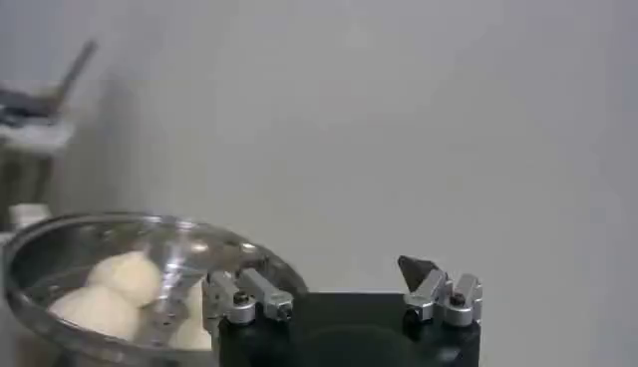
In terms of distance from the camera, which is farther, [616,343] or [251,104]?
[251,104]

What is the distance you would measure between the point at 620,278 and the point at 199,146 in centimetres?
90.1

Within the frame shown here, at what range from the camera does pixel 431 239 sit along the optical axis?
1.674 ft

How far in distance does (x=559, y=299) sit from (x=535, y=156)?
0.603 ft

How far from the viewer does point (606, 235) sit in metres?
0.388

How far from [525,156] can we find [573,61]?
12.7 centimetres

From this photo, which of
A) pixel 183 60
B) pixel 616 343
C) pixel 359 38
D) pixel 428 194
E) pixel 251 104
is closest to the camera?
pixel 616 343

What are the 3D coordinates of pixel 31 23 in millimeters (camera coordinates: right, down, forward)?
(-987, -562, 1109)

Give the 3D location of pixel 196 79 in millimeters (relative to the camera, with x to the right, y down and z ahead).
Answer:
(-357, -313, 930)

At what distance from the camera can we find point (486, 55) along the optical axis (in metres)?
0.471

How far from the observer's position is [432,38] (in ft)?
1.707

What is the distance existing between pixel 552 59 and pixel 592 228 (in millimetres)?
220

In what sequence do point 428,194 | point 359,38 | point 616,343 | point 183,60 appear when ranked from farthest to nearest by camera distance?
1. point 183,60
2. point 359,38
3. point 428,194
4. point 616,343

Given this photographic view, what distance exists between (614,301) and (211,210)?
80.6 cm

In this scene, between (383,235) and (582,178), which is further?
(383,235)

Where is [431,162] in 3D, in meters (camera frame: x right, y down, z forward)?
(0.170, -0.044, 0.519)

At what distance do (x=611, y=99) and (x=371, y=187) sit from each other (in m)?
0.340

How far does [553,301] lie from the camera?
411mm

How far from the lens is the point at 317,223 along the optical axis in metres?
0.652

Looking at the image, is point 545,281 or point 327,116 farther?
point 327,116

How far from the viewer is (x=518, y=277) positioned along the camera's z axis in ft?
1.428

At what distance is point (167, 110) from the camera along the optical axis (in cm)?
100.4

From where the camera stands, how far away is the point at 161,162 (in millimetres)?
1016
